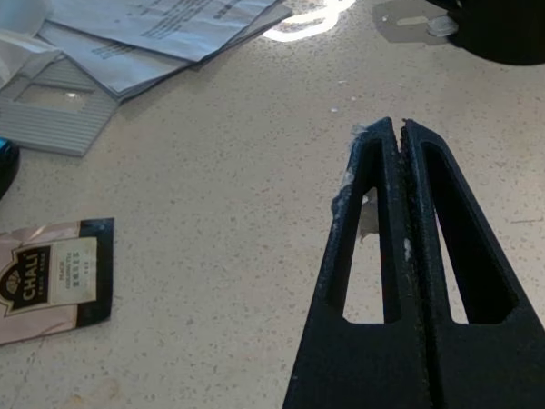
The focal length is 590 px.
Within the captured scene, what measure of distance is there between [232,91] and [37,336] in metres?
0.263

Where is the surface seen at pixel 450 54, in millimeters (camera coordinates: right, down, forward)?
(176, -148, 558)

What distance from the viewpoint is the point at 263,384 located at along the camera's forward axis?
37.5 cm

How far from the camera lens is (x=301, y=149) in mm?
494

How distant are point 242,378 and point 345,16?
0.398m

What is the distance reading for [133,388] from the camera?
0.384m

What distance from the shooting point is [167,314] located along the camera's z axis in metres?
0.413

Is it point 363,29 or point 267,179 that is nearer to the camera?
point 267,179

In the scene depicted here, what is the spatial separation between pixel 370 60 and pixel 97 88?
0.257 m

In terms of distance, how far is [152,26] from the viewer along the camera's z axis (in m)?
0.614

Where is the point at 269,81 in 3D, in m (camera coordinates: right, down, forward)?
(-0.002, -0.117, 0.556)

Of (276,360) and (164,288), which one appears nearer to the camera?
(276,360)

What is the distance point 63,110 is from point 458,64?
1.207ft

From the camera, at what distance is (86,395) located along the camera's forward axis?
0.385m

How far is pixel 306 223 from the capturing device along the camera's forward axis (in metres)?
0.447

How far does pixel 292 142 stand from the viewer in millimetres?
502

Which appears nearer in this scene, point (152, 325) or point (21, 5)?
point (152, 325)

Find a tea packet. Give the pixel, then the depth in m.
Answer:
(42, 280), 0.432 m
